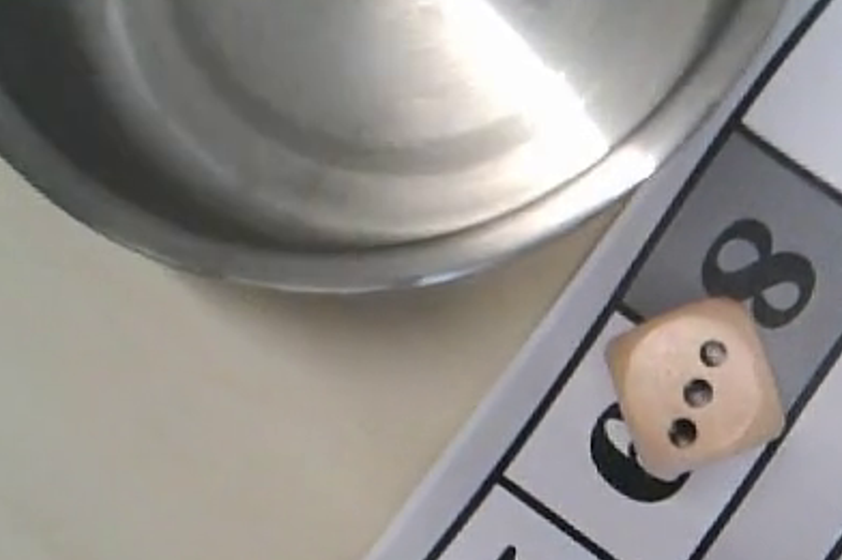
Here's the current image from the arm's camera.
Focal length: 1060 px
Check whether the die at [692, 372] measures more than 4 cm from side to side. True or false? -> false
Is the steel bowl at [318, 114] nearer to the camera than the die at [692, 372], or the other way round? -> die
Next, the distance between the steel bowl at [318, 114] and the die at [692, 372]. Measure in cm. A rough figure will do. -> 10
